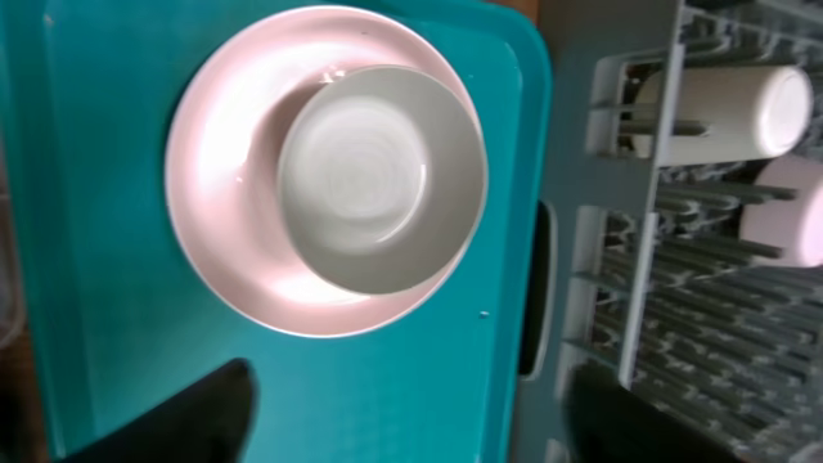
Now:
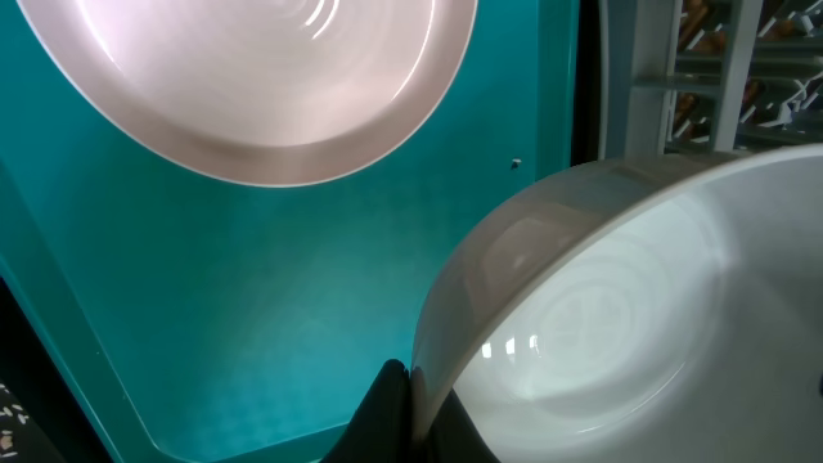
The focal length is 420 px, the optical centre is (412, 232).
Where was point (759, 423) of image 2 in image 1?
out of view
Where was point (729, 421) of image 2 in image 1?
out of view
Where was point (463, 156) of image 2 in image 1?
[448, 308]
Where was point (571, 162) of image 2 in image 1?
[522, 316]
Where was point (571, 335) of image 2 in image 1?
out of view
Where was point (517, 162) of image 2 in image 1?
[484, 314]
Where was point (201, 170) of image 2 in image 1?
[263, 322]
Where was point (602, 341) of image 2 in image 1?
out of view
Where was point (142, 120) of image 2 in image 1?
[222, 279]
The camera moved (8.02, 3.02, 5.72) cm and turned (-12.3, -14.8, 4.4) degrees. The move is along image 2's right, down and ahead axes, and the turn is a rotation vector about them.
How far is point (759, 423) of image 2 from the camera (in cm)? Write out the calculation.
In image 1: out of view, so can't triangulate
Depth by eye ≈ 11.1 cm
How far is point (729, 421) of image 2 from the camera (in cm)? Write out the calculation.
In image 1: out of view, so can't triangulate
Depth by eye ≈ 11.5 cm
